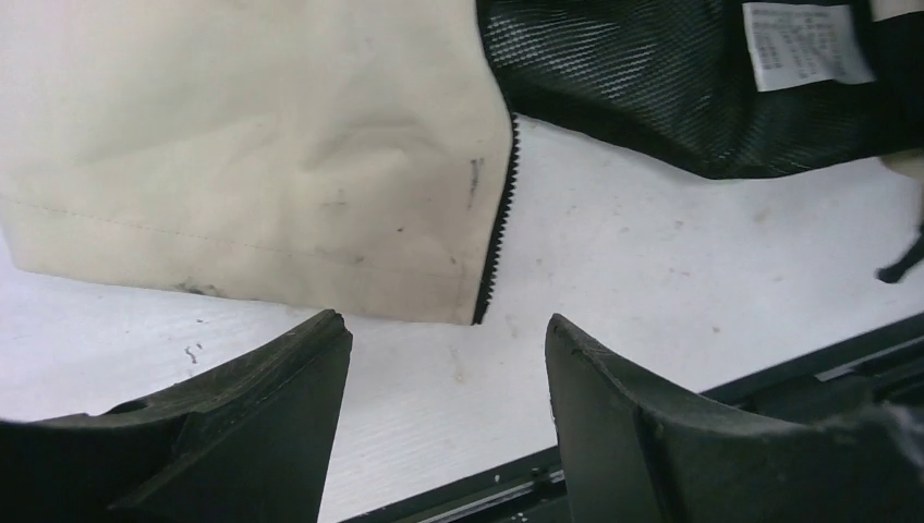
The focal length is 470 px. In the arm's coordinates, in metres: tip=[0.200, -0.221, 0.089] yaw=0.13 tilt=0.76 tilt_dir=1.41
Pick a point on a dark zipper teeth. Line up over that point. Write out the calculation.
Dark zipper teeth: pixel (499, 234)
Where the gripper would land: (405, 276)
Error right in the image ≈ 0.046 m
Error up in the image ≈ 0.019 m
Image right, in the arm's axes = (cos(yaw), sin(yaw)) = (cos(0.13), sin(0.13)) = (0.992, 0.130)
Image up, in the arm's axes = (-sin(yaw), cos(yaw)) = (-0.130, 0.992)
Move = error right × image right + error up × image up = 0.046 × (0.992, 0.130) + 0.019 × (-0.130, 0.992) = (0.043, 0.025) m
Goal = tip + move = (0.200, -0.221) + (0.043, 0.025) = (0.243, -0.196) m
Distance to move = √(0.043² + 0.025²) = 0.050 m
Lined up to begin with (within 0.02 m)? 0.050 ≥ 0.02, so no
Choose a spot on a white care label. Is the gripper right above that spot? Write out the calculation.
White care label: pixel (806, 44)
Where the gripper would land: (405, 276)
Error right in the image ≈ 0.173 m
Error up in the image ≈ 0.106 m
Image right, in the arm's axes = (cos(yaw), sin(yaw)) = (cos(0.13), sin(0.13)) = (0.992, 0.130)
Image up, in the arm's axes = (-sin(yaw), cos(yaw)) = (-0.130, 0.992)
Move = error right × image right + error up × image up = 0.173 × (0.992, 0.130) + 0.106 × (-0.130, 0.992) = (0.158, 0.128) m
Goal = tip + move = (0.200, -0.221) + (0.158, 0.128) = (0.358, -0.093) m
Distance to move = √(0.158² + 0.128²) = 0.203 m
Lined up (within 0.02 m)? 0.203 ≥ 0.02, so no
